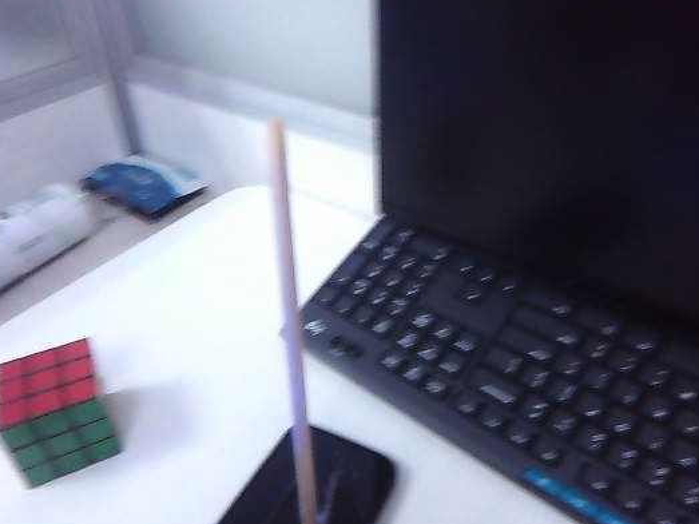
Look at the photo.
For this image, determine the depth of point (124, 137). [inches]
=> 32.4 inches, roughly.
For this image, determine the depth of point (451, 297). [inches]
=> 18.1 inches, roughly.
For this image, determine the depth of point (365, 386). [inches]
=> 17.3 inches, roughly.
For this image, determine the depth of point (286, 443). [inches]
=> 15.9 inches, roughly.
